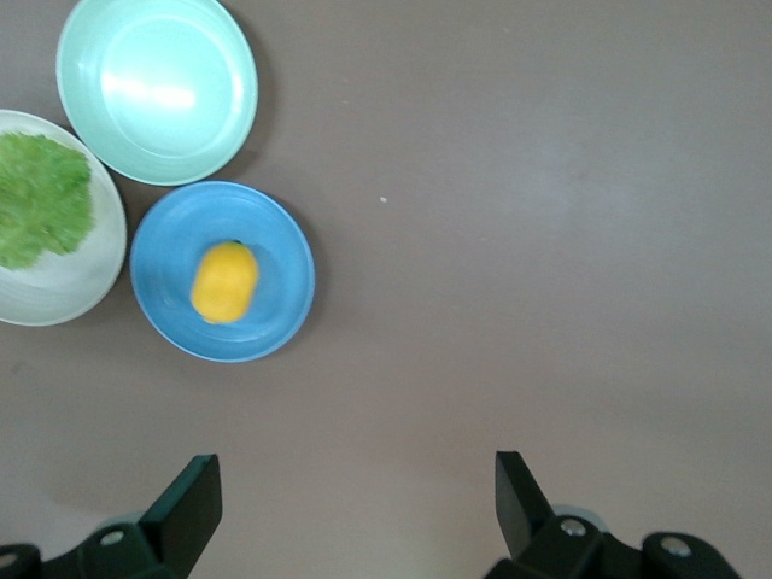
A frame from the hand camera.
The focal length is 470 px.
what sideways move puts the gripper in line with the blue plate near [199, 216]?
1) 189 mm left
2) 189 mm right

1)

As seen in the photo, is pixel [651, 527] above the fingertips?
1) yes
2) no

2)

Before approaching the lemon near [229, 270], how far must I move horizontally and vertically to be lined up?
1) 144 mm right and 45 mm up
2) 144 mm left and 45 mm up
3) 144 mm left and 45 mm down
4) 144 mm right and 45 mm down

2)

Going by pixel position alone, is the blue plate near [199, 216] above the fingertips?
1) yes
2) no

1)

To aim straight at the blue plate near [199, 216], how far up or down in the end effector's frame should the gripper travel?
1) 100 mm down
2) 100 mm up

2)

